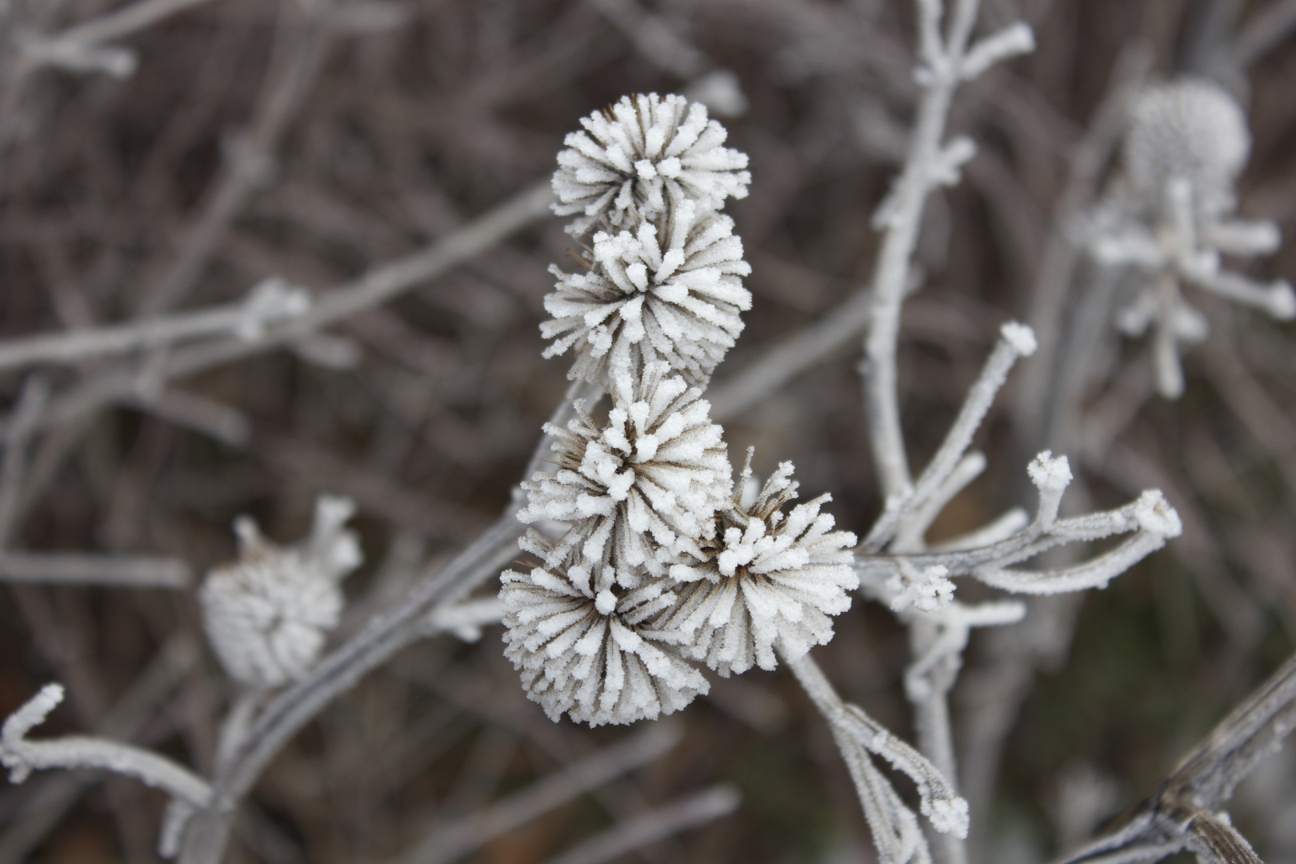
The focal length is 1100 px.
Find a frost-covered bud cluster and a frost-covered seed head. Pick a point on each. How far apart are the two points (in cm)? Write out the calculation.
Frost-covered bud cluster: at (656, 446), depth ~ 7.2 cm
Frost-covered seed head: at (763, 582), depth ~ 7.6 cm
Difference across the image ~ 1.2 cm
Depth difference = 7.6 - 7.2 = 0.4 cm
Distance = sqrt(difference across the image**2 + depth difference**2) = sqrt(1.2**2 + 0.4**2) = 1.3 cm
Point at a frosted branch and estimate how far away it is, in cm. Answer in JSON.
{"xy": [954, 435], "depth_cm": 9.1}
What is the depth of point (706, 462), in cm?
7.3
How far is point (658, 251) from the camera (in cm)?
7.4
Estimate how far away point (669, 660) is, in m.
0.076
